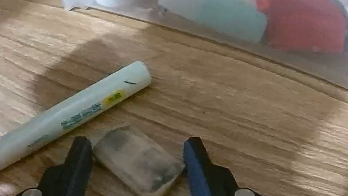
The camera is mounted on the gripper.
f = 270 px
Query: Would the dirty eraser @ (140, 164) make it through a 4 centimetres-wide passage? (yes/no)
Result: Yes.
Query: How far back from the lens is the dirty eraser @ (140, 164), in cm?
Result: About 11.9 centimetres.
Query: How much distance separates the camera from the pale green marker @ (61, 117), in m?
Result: About 0.131 metres.
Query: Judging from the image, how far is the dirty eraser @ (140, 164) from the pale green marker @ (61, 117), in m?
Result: About 0.046 metres.
